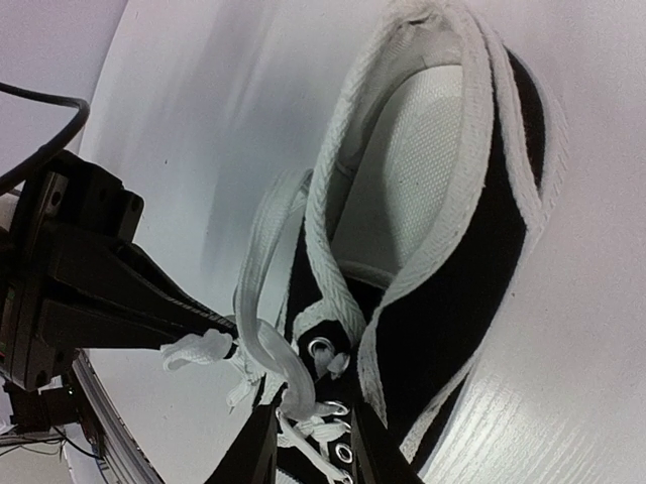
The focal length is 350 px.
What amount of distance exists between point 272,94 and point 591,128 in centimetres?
18.0

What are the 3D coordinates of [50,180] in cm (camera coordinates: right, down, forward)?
(-10.7, -2.5, 11.1)

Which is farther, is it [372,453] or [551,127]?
[551,127]

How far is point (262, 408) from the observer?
87mm

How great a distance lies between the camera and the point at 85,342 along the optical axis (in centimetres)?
10.8

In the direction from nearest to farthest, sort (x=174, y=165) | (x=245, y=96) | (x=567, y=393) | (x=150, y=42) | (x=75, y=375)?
(x=567, y=393) → (x=245, y=96) → (x=174, y=165) → (x=150, y=42) → (x=75, y=375)

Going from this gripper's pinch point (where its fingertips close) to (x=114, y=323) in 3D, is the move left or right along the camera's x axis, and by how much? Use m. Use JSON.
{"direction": "left", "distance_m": 0.074}

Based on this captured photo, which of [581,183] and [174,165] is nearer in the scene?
[581,183]

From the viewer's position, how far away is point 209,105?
248 millimetres

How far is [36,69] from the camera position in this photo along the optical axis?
0.377 metres

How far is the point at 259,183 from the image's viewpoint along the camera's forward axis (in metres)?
0.210

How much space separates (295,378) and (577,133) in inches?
5.61

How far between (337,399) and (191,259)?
18.3 centimetres

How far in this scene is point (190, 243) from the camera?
254 millimetres

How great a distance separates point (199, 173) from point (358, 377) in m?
0.202

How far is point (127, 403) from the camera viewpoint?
34.6cm

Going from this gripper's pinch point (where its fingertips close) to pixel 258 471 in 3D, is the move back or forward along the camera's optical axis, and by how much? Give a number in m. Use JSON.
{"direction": "back", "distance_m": 0.026}

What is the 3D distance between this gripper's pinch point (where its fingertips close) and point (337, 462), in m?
0.043

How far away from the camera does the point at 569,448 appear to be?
10.2 cm

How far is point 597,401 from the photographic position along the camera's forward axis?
0.322 ft

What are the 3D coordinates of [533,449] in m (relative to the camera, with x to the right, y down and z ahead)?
(0.095, 0.090, 0.112)

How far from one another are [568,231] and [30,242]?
21.1cm

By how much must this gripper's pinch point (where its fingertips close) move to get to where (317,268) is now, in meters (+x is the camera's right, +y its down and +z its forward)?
(0.001, -0.045, 0.007)

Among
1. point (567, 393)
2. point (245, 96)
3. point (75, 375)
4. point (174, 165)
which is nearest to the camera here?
point (567, 393)

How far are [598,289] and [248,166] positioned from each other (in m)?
0.202

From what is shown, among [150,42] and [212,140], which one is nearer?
[212,140]

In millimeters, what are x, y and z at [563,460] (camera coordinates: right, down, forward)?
(107, 94, 103)
